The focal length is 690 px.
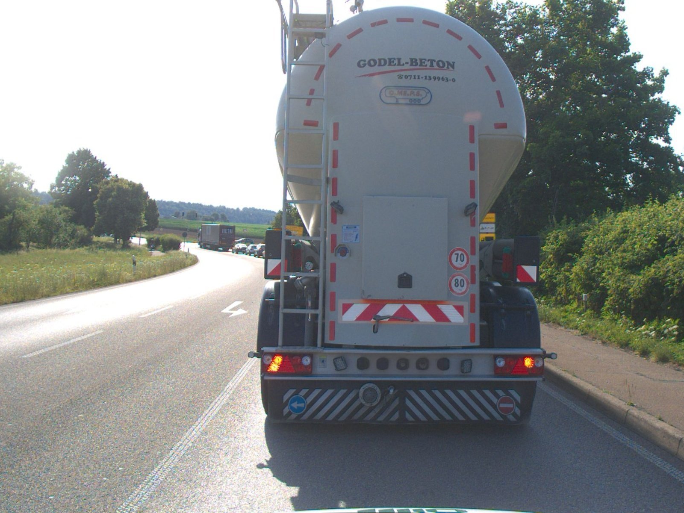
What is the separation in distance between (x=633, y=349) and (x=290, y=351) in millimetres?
6799

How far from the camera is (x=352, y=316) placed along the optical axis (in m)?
5.86

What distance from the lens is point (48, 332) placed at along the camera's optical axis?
1266 centimetres

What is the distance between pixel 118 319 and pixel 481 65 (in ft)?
35.9

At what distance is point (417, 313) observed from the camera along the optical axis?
5814 mm

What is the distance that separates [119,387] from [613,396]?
17.5 feet

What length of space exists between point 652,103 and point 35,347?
74.9ft

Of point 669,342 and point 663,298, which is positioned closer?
point 669,342

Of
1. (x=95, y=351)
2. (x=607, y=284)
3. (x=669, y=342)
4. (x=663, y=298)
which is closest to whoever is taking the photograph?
(x=669, y=342)

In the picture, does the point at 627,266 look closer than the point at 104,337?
No

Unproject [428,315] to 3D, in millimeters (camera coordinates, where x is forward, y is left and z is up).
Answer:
(5811, -728, -477)

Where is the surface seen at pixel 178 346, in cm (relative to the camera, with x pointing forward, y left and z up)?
(1114, 259, -136)

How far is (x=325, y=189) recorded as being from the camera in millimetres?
6660

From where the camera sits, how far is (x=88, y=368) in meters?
9.01

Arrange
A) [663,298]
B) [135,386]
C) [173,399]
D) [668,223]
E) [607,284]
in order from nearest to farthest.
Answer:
[173,399], [135,386], [663,298], [668,223], [607,284]

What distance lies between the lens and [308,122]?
6290 mm

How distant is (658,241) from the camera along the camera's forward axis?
12.8 metres

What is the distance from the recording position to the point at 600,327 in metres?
12.3

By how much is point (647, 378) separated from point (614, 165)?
680 inches

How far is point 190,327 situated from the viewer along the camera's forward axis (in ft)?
45.3

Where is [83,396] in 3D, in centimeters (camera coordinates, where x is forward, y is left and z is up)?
(741, 271, -140)

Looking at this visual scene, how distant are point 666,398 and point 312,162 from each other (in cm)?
419

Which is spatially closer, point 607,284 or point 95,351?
point 95,351
